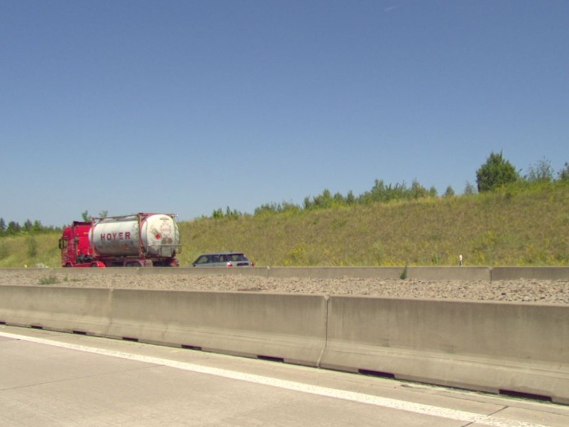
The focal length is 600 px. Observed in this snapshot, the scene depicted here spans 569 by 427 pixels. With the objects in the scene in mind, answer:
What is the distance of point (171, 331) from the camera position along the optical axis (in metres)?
10.9

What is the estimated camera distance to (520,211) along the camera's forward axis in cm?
3526

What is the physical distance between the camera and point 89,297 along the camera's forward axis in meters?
13.2

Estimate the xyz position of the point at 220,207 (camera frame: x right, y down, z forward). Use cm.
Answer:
(-659, -52, 6262)

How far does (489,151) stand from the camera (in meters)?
43.1

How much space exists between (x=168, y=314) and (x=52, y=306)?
15.2 ft

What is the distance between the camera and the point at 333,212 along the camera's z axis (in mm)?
47509

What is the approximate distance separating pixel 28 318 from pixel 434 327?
11340 mm

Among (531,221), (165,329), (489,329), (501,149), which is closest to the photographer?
(489,329)

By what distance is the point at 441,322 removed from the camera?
280 inches

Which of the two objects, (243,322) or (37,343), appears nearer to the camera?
(243,322)

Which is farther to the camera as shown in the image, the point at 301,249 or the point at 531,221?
the point at 301,249

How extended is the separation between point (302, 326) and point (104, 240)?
3599 centimetres

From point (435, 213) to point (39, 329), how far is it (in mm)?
30337

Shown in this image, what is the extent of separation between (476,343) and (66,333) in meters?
9.46

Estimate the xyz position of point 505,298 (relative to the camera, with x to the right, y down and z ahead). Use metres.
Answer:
(3.06, 1.14, 8.06)

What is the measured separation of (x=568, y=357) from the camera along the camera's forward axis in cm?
610

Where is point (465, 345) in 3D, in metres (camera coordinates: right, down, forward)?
(2.15, 1.52, 6.88)

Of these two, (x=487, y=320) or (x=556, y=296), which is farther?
(x=556, y=296)

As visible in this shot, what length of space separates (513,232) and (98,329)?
26771 millimetres

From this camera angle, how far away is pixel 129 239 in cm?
3770

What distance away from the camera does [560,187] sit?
35918 millimetres

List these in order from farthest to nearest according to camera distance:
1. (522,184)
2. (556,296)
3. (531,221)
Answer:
1. (522,184)
2. (531,221)
3. (556,296)
